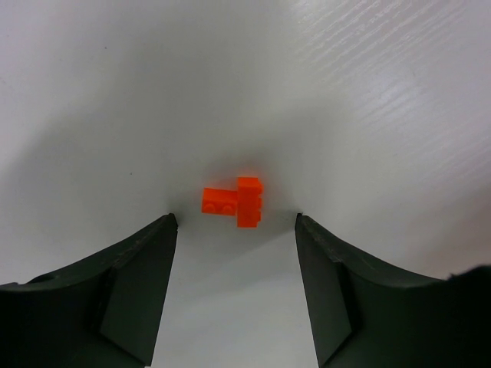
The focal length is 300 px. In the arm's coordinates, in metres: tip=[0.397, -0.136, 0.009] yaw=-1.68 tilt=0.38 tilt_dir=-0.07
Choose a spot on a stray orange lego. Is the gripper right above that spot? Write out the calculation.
Stray orange lego: pixel (242, 202)
Spot straight below the gripper: (234, 220)
Gap right in the image ≈ 0.004 m
Gap up in the image ≈ 0.015 m
Image right, in the arm's axes = (cos(yaw), sin(yaw)) = (cos(-1.68), sin(-1.68)) = (-0.109, -0.994)
Image up, in the arm's axes = (-sin(yaw), cos(yaw)) = (0.994, -0.109)
Move = gap right × image right + gap up × image up = 0.004 × (-0.109, -0.994) + 0.015 × (0.994, -0.109) = (0.014, -0.006) m
Target = tip + move = (0.397, -0.136) + (0.014, -0.006) = (0.411, -0.142) m
Distance to move = √(0.014² + (-0.006)²) = 0.015 m
Lined up (within 0.02 m)? 0.015 < 0.02, so yes
